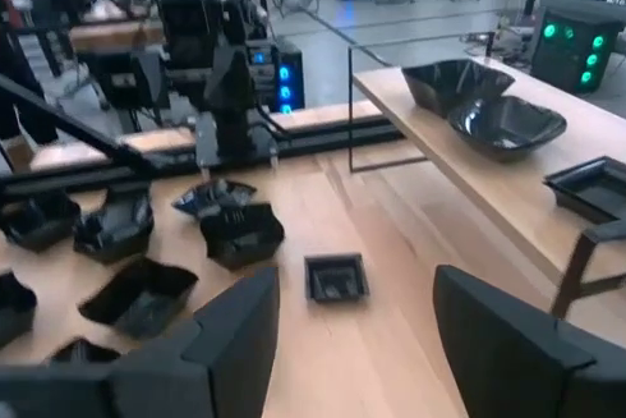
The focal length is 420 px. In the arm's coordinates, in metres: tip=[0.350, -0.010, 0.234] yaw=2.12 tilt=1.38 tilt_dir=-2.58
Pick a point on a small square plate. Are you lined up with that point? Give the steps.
Small square plate: at (335, 278)
Going straight down, the gripper lands: below the image
Gap right in the image ≈ -0.004 m
Gap up in the image ≈ 0.262 m
Image right, in the arm's axes = (cos(yaw), sin(yaw)) = (cos(2.12), sin(2.12)) = (-0.522, 0.853)
Image up, in the arm's axes = (-sin(yaw), cos(yaw)) = (-0.853, -0.522)
Move = gap right * image right + gap up * image up = -0.004 * (-0.522, 0.853) + 0.262 * (-0.853, -0.522) = (-0.221, -0.140) m
Goal = tip + move = (0.350, -0.010) + (-0.221, -0.140) = (0.129, -0.150) m
Distance to move = sqrt((-0.221)^2 + (-0.140)^2) = 0.262 m
Lined up (within 0.02 m)? 0.262 >= 0.02, so no
